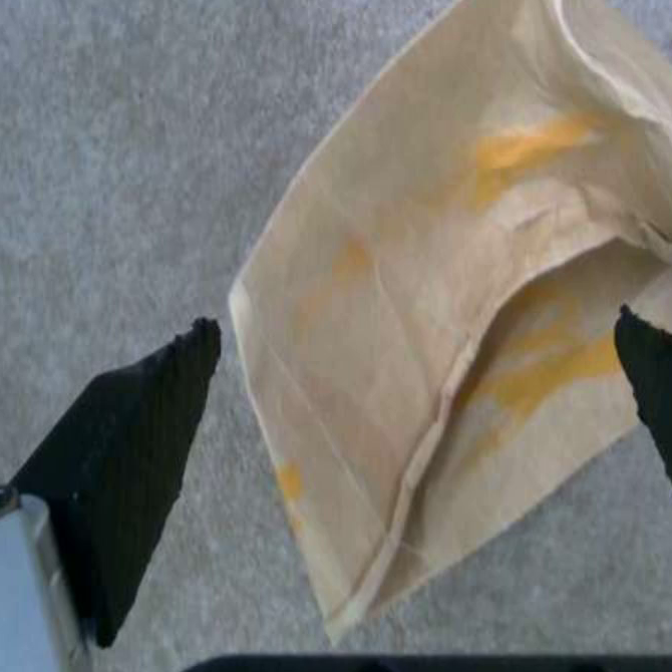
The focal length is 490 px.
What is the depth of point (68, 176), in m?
0.29
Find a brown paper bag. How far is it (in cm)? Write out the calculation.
Pixel: (529, 178)
Edges: (353, 107), (598, 451)
Apparent size = sqrt((598 - 353)^2 + (451 - 107)^2) = 422 px
Actual size: about 12.7 cm
Depth = focal length * actual size / apparent size = 490 * 12.7 / 422 = 14.7 cm
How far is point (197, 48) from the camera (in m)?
0.26
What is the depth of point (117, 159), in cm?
27.7
